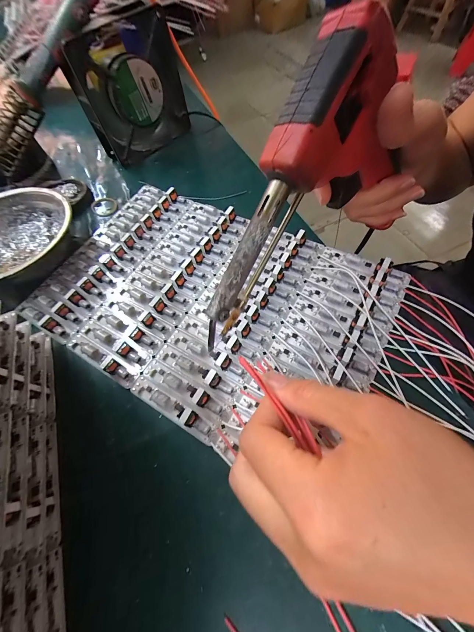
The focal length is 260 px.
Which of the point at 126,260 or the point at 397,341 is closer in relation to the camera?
the point at 397,341

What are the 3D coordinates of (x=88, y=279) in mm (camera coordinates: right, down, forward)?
(-138, -34, 239)

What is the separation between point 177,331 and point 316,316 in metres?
0.115

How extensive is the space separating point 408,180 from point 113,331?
256 millimetres

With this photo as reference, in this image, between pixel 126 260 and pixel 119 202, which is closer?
pixel 126 260

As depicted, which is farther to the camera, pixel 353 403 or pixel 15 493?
pixel 15 493

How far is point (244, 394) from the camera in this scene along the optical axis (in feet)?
0.607

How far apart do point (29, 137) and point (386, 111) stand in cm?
37.5

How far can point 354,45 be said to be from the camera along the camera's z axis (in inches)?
4.61

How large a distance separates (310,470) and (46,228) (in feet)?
1.070

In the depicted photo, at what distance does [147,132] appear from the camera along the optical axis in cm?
34.6

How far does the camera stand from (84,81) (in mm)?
293

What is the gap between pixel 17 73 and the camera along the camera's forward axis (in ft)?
1.687

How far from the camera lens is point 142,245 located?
0.263 m

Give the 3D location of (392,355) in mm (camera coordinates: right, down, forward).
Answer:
(113, 29, 187)

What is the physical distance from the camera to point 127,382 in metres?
0.198

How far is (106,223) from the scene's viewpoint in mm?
292

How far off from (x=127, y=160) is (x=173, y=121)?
0.082 metres

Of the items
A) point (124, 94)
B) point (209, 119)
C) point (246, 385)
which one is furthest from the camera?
point (209, 119)

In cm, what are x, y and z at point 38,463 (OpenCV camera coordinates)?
(-12.8, 9.5, 16.5)

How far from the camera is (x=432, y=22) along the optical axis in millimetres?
1654

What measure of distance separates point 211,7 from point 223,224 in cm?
53.3

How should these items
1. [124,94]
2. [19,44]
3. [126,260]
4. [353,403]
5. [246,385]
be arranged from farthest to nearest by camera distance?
[19,44]
[124,94]
[126,260]
[246,385]
[353,403]
